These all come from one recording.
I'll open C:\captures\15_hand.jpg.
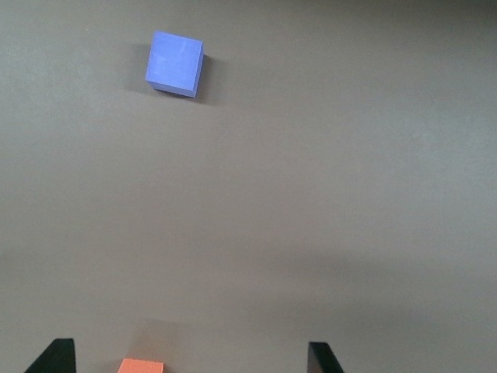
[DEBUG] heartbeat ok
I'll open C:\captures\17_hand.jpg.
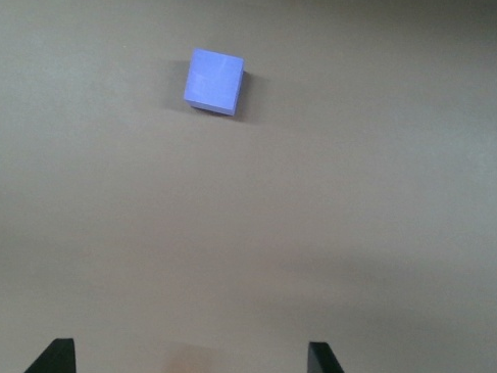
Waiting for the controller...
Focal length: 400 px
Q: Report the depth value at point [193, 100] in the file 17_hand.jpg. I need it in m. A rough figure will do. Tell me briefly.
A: It's about 0.47 m away.
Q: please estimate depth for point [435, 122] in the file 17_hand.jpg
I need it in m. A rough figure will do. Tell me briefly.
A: Estimated at 0.53 m.
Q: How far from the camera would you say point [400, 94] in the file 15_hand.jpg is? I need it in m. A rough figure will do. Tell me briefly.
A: Point [400, 94] in the file 15_hand.jpg sits about 0.57 m away.
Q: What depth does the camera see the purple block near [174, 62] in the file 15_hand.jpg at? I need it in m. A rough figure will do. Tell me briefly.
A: Maybe 0.48 m.
